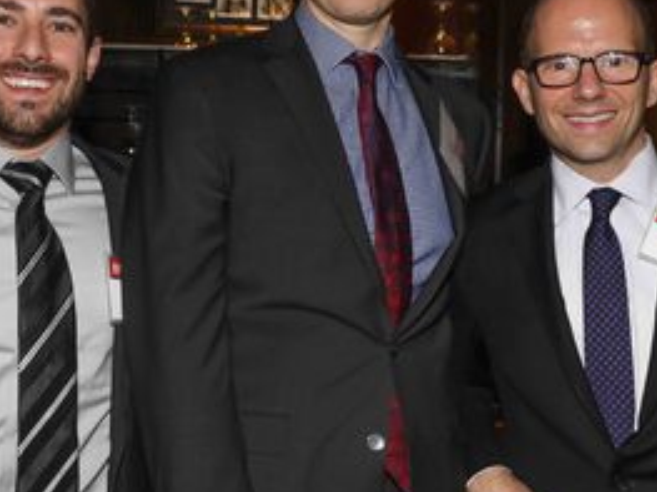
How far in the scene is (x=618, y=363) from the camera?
1934 millimetres

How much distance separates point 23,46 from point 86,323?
1.82ft

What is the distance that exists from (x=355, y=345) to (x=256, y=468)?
0.24 meters

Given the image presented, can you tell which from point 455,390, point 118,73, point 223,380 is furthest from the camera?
point 118,73

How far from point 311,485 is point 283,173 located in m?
0.49

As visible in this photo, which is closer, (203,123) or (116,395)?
(203,123)

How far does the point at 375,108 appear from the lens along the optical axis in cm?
186

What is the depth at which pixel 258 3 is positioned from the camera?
25.1ft

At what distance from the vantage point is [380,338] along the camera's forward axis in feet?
5.65

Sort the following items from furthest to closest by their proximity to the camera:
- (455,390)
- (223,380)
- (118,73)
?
(118,73) → (455,390) → (223,380)

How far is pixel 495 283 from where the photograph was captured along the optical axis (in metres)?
2.07

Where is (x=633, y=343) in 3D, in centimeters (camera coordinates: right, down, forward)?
(55, 18, 195)

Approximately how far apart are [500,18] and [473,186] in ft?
18.2

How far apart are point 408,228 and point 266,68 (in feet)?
1.15

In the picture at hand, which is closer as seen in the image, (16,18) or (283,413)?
(283,413)

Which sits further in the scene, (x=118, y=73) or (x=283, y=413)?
(x=118, y=73)

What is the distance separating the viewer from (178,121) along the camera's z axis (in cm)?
171

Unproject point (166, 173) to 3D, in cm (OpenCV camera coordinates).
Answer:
(-25, -11, 170)

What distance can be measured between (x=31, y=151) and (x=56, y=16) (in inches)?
11.1

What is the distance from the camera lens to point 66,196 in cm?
217

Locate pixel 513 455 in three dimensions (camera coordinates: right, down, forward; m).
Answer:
(0.34, 0.39, 2.01)

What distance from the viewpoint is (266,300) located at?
1715mm

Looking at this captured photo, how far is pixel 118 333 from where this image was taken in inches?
82.4
